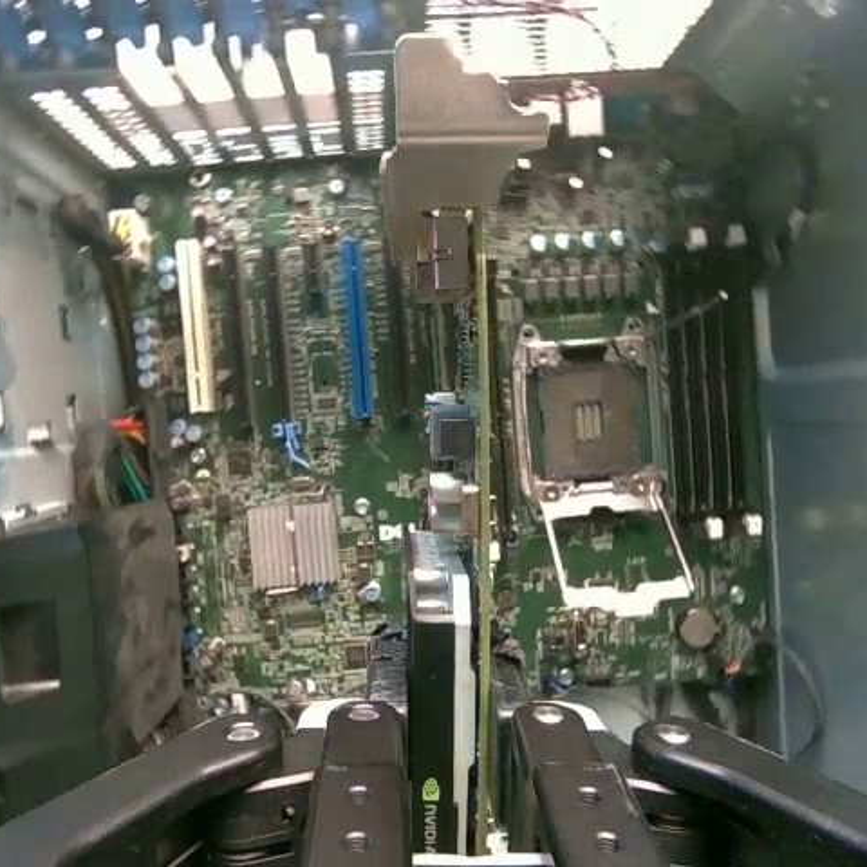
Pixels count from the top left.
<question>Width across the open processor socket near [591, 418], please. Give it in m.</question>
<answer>Somewhere near 0.078 m.</answer>
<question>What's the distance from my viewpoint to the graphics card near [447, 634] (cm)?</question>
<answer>Roughly 12.3 cm from the viewpoint.</answer>
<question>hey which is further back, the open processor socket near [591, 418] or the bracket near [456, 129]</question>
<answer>That would be the open processor socket.</answer>
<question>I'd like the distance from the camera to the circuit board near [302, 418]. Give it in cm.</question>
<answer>Around 36.9 cm.</answer>
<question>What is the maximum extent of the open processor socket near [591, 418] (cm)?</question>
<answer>I'd say 14.1 cm.</answer>
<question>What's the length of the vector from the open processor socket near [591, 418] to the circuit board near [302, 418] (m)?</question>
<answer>0.150 m</answer>
